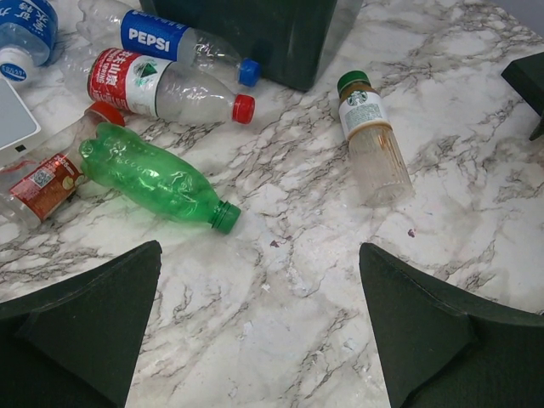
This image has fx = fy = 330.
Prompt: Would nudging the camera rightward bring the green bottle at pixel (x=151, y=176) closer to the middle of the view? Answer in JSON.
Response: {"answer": "no"}

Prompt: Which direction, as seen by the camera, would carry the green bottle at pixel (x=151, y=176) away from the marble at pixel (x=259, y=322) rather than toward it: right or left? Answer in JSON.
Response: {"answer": "left"}

